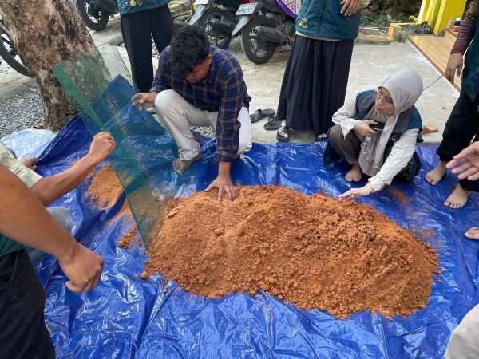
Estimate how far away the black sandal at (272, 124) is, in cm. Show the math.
Opposite edges: (264, 124), (280, 124)
Actual span ≈ 13.8 cm
Span in the image = 280 - 264 = 16 px
Focal length ≈ 340 px
Depth = focal length * actual span / span in the image = 340 * 13.8 / 16 = 293.2 cm
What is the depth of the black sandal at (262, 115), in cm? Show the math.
Opposite edges: (250, 118), (274, 110)
Actual span ≈ 23.8 cm
Span in the image = sqrt((274 - 250)^2 + (118 - 110)^2) = 25 px
Depth = focal length * actual span / span in the image = 340 * 23.8 / 25 = 323.7 cm
